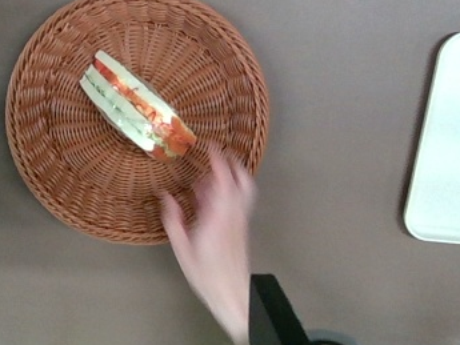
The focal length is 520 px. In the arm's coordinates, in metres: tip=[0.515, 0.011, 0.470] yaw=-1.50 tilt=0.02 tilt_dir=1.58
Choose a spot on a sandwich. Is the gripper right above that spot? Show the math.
Sandwich: at (135, 107)
Spot straight below the gripper: (158, 107)
Offset right in the picture ~ -0.024 m
Offset up in the picture ~ 0.000 m
Picture right, in the arm's axes = (cos(yaw), sin(yaw)) = (cos(-1.50), sin(-1.50)) = (0.071, -0.997)
Picture up, in the arm's axes = (-sin(yaw), cos(yaw)) = (0.997, 0.071)
Move = offset right * picture right + offset up * picture up = -0.024 * (0.071, -0.997) + 0.000 * (0.997, 0.071) = (-0.002, 0.024) m
Goal = tip + move = (0.515, 0.011) + (-0.002, 0.024) = (0.513, 0.035) m
Length of the move = sqrt((-0.002)**2 + 0.024**2) = 0.024 m
Lined up (within 0.02 m)? 0.024 >= 0.02, so no
